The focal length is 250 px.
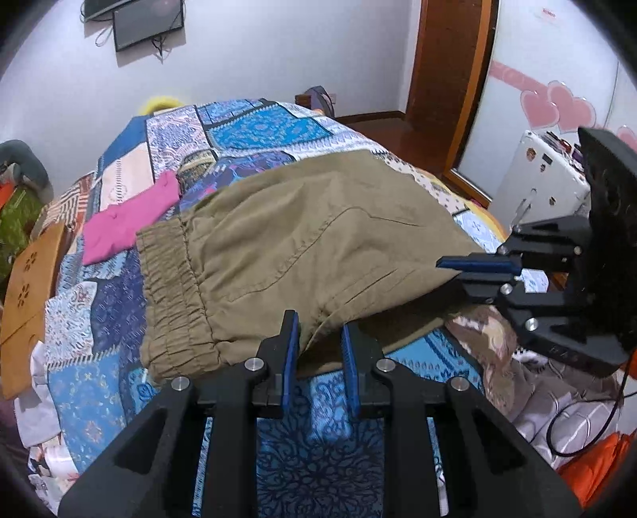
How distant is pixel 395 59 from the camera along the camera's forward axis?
5.261ft

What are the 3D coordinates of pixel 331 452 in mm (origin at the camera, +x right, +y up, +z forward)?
(7, -112, 108)

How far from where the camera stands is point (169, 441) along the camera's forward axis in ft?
0.130

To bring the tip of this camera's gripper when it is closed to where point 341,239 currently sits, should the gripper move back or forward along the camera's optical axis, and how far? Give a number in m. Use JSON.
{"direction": "forward", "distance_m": 0.030}

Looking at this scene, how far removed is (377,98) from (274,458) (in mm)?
2438

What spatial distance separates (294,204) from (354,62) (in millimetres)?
1991

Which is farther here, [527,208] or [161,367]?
[527,208]

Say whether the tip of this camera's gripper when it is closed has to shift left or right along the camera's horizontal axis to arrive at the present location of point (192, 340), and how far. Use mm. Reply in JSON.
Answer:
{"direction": "left", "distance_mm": 75}

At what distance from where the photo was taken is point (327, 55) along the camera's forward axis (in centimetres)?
133.5

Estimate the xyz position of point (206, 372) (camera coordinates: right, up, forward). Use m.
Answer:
(-0.065, -0.067, 0.119)

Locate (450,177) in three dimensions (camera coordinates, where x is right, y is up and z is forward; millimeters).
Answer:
(834, 502, 1336)

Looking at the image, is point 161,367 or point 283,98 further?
point 283,98

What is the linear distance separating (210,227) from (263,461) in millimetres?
186

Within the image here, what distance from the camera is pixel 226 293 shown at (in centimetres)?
15.9

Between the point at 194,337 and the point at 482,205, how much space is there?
153.3 cm

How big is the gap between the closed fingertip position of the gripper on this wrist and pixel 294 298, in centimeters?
2.3

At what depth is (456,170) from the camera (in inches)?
51.16

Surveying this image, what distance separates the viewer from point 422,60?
1.515 meters

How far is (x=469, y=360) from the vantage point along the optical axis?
143mm

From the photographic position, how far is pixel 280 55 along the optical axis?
1189mm

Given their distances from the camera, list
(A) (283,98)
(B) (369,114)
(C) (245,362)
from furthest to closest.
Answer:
1. (B) (369,114)
2. (A) (283,98)
3. (C) (245,362)

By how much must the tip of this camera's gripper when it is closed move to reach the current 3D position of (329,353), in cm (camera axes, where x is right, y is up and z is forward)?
(0.6, -2.5, 1.4)

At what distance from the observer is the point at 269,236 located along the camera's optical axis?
183 mm

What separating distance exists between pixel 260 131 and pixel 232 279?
48.5cm

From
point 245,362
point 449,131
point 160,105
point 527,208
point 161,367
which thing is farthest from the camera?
point 449,131

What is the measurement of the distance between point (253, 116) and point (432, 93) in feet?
6.272

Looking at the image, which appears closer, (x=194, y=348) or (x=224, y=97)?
(x=194, y=348)
